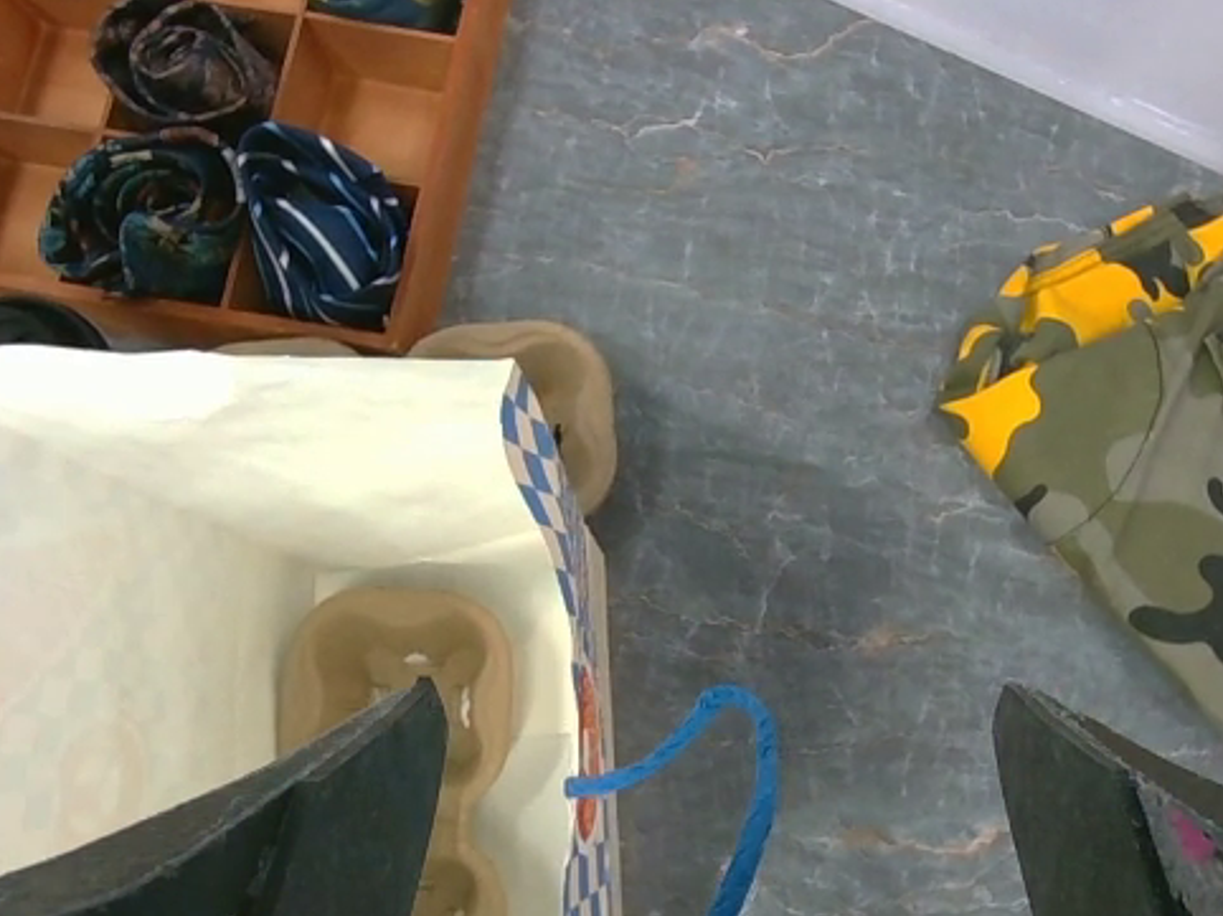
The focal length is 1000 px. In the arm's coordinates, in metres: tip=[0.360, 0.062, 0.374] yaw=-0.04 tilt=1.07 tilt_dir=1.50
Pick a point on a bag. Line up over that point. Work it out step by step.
Bag: at (156, 595)
Spot straight below the gripper: (699, 752)
Gap right in the picture ≈ -0.199 m
Gap up in the picture ≈ 0.056 m
Picture right, in the arm's axes = (cos(yaw), sin(yaw)) = (cos(-0.04), sin(-0.04)) = (0.999, -0.040)
Picture up, in the arm's axes = (-sin(yaw), cos(yaw)) = (0.040, 0.999)
Move = gap right · picture right + gap up · picture up = -0.199 · (0.999, -0.040) + 0.056 · (0.040, 0.999) = (-0.197, 0.064) m
New position = tip + move = (0.360, 0.062) + (-0.197, 0.064) = (0.163, 0.126) m
Length of the move = √((-0.197)² + 0.064²) = 0.207 m
Lined up before moving (within 0.02 m)? 0.207 ≥ 0.02, so no
